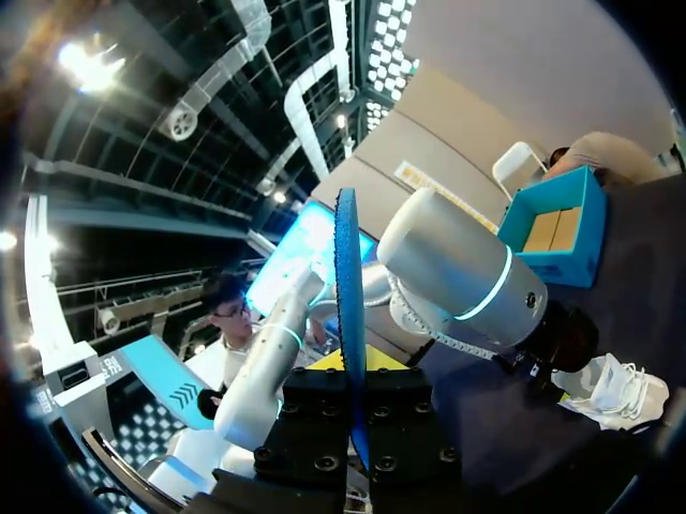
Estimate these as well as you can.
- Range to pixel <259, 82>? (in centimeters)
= 416.7
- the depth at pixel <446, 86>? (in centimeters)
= 152.0
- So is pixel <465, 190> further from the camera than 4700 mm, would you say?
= No
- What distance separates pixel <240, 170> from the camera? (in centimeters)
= 608.4
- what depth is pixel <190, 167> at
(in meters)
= 4.484
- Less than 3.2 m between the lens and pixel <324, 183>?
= Yes
